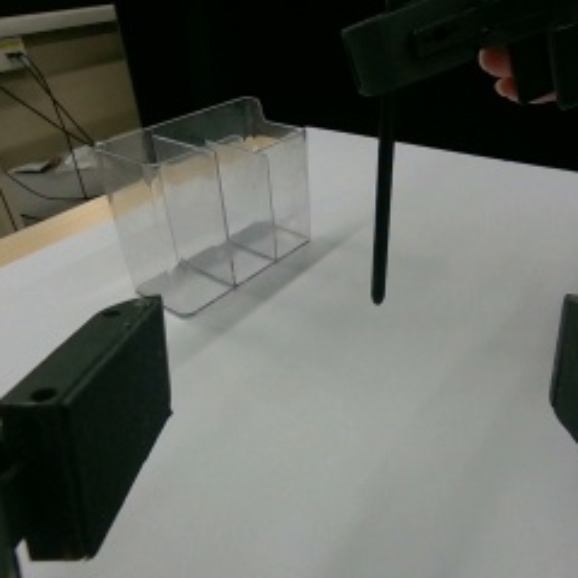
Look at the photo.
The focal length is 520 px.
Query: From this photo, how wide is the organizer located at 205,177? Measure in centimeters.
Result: My estimate is 13.2 cm.
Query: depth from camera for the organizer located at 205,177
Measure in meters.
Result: That's 0.299 m.
